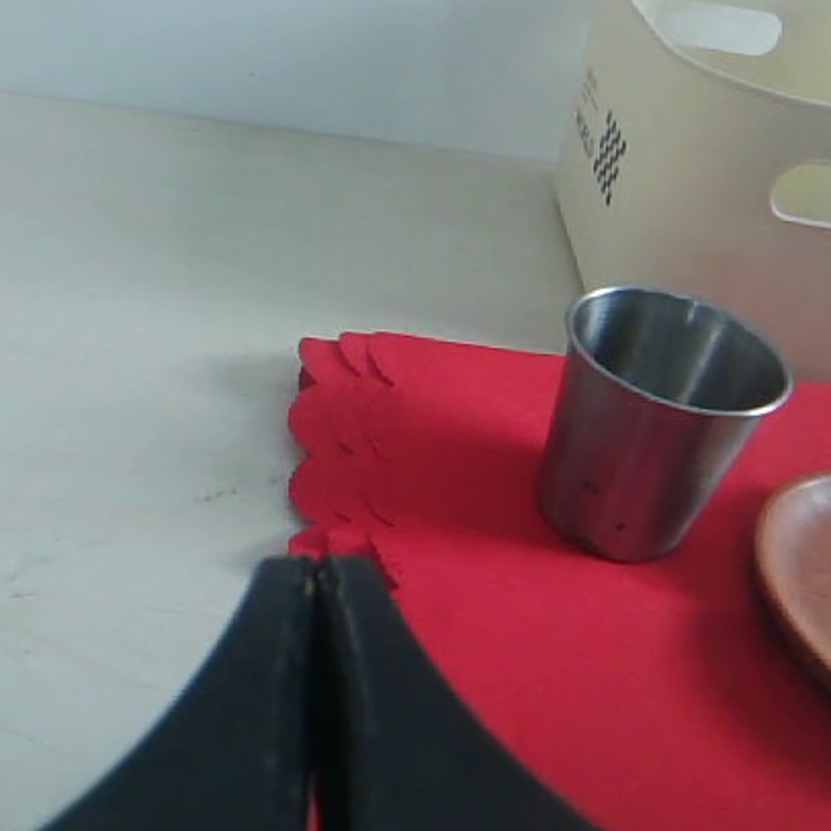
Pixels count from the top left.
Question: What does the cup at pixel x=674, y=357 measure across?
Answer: 6.1 centimeters

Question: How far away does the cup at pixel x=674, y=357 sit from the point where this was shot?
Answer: 36.0 centimeters

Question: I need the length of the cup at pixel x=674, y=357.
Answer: 9.6 centimeters

